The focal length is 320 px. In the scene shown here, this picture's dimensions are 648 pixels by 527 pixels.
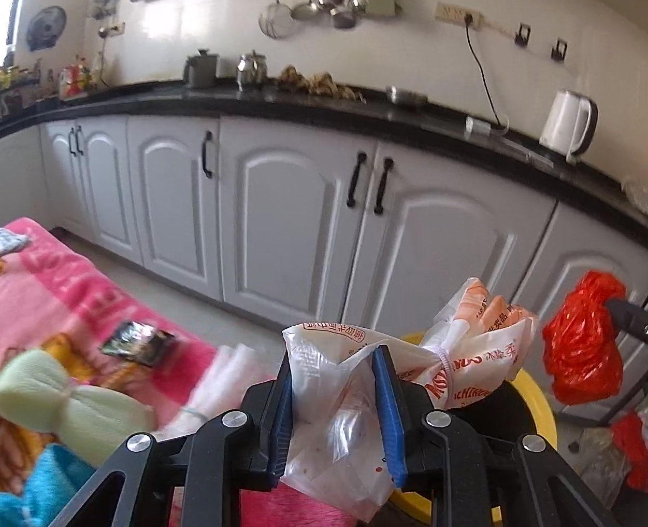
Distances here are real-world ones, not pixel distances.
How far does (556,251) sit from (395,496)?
0.61 metres

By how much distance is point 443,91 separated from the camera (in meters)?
0.96

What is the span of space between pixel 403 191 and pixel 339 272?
0.27 meters

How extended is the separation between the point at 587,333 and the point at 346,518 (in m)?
0.20

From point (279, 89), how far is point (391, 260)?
704 mm

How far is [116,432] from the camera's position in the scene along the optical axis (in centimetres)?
15.8

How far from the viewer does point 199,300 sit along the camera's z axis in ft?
3.76

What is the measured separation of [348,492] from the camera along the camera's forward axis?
0.09 metres

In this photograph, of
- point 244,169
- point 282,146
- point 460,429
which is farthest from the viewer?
point 244,169

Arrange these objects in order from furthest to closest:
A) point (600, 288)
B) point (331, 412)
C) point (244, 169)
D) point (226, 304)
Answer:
point (226, 304) > point (244, 169) > point (600, 288) > point (331, 412)

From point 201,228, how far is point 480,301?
879 millimetres

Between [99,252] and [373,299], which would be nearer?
[373,299]

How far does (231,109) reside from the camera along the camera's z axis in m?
0.68

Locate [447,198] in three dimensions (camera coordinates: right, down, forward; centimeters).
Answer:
(25.3, -13.6, 61.7)

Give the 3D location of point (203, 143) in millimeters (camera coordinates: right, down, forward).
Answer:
(-314, -315, 754)

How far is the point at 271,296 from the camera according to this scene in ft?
3.08

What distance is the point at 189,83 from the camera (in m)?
1.09

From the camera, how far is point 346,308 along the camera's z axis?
85.6 cm

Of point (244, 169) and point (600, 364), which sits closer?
point (600, 364)

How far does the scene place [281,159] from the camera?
0.71 meters

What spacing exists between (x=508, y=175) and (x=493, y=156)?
49 millimetres

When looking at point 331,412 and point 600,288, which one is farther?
point 600,288

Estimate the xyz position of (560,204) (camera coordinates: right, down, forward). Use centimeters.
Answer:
(48.2, -13.0, 51.7)
